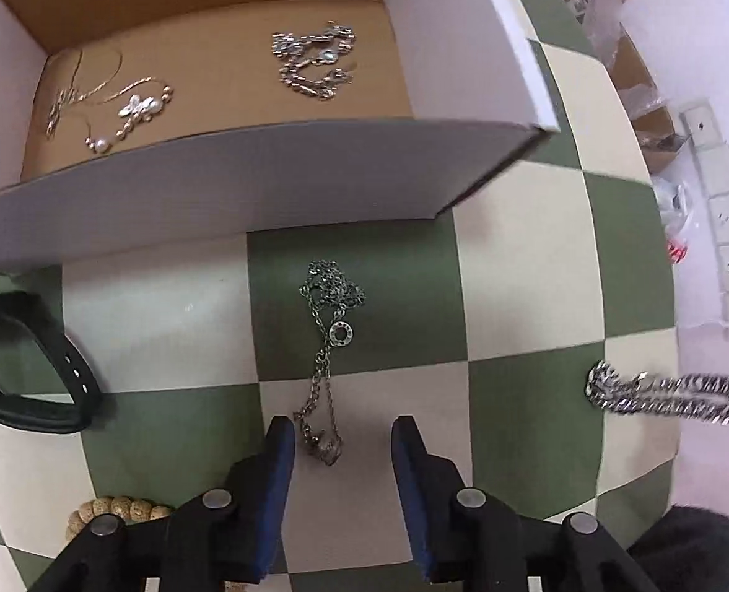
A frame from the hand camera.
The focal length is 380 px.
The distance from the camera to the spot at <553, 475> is one hundred forty-three millimetres.
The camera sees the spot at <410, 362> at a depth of one hundred thirty-four millimetres.
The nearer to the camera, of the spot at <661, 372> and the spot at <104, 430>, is the spot at <104, 430>.
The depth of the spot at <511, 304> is one hundred forty-three millimetres.
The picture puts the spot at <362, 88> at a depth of one hundred thirty-eight millimetres.
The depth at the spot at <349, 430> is one hundred twenty-eight millimetres.
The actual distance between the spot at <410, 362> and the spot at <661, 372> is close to one hundred fifty-three millimetres.
